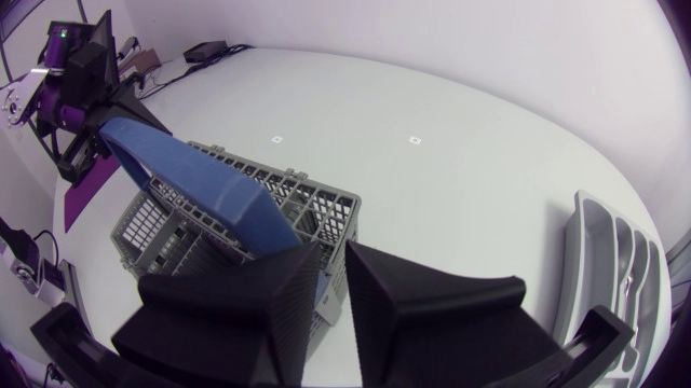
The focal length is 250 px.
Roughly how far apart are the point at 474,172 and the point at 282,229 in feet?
1.095

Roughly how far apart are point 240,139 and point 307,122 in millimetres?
131

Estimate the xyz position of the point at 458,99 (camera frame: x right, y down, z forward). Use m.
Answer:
(0.259, -0.174, 0.453)

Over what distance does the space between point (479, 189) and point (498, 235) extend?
0.075 metres

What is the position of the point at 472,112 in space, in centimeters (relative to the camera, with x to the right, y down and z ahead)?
(27.1, -13.8, 42.0)

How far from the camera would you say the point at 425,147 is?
1.214ft

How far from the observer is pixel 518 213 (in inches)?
10.67

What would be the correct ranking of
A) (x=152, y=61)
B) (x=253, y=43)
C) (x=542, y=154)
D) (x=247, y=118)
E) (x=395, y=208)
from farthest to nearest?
(x=152, y=61) > (x=253, y=43) > (x=247, y=118) > (x=542, y=154) > (x=395, y=208)

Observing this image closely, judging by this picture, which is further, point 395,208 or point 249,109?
point 249,109

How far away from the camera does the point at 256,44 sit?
816 millimetres

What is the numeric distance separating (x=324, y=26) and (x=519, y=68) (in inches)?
21.06

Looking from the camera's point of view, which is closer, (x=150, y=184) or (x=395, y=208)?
(x=150, y=184)

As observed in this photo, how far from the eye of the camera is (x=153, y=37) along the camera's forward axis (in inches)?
50.49

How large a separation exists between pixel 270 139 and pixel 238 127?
98 millimetres

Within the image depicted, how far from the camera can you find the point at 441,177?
0.328 m

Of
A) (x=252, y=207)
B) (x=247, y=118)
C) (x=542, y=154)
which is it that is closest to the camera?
(x=252, y=207)

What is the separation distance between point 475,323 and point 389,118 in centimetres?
42.1

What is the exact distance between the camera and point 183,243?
200 mm

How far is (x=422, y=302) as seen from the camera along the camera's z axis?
0.039 metres

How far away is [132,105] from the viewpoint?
0.175 meters

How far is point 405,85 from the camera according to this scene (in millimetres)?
500

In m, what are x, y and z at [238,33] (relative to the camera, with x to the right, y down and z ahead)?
(-0.403, -0.612, 0.823)

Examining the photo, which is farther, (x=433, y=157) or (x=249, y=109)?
(x=249, y=109)
